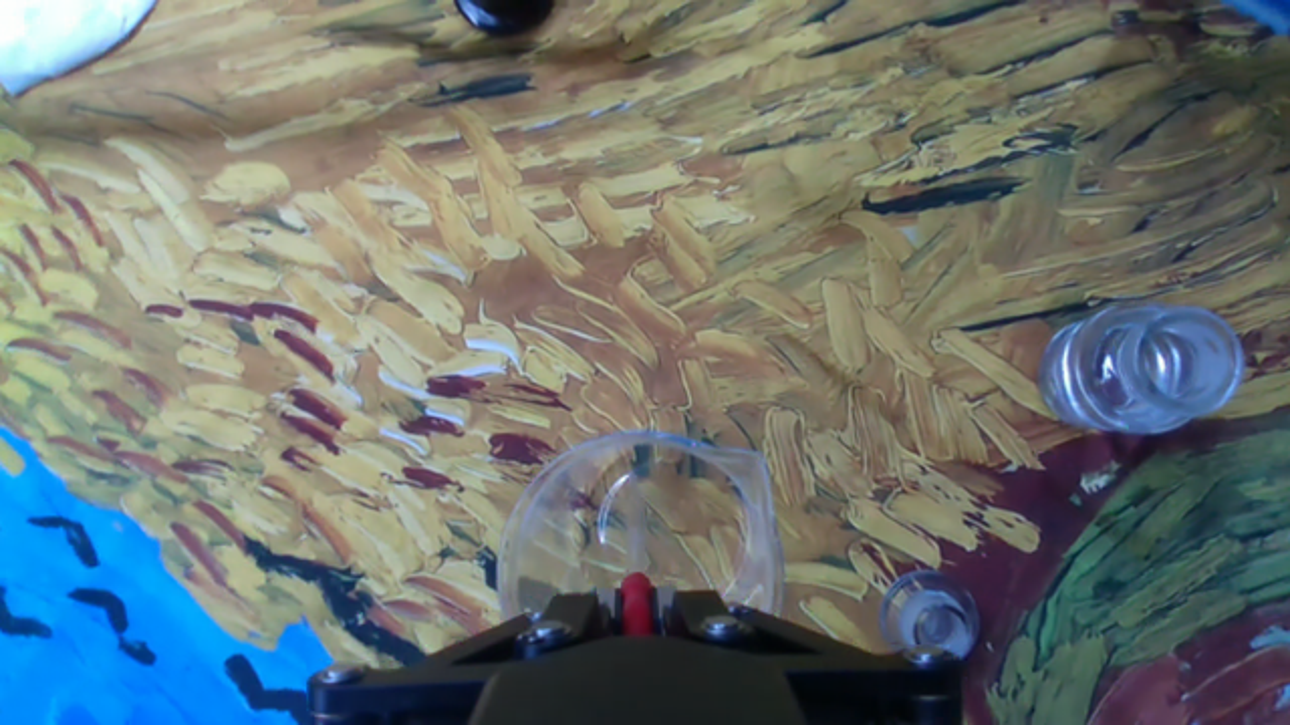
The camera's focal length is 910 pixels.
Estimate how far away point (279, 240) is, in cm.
40.1
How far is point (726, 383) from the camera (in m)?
0.379
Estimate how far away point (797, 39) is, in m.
0.387
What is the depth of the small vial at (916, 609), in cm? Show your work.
Actual size: about 3.8 cm
Opposite edges: (881, 605), (979, 618)
Size in the image = sqrt((979 - 881)^2 + (618 - 605)^2) = 99 px
Distance from the camera = focal length * actual size / size in the image = 910 * 3.8 / 99 = 34.9 cm
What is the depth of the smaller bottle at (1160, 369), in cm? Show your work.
Actual size: about 7.3 cm
Opposite edges: (1041, 369), (1242, 369)
Size in the image = 1242 - 1041 = 201 px
Distance from the camera = focal length * actual size / size in the image = 910 * 7.3 / 201 = 33.0 cm
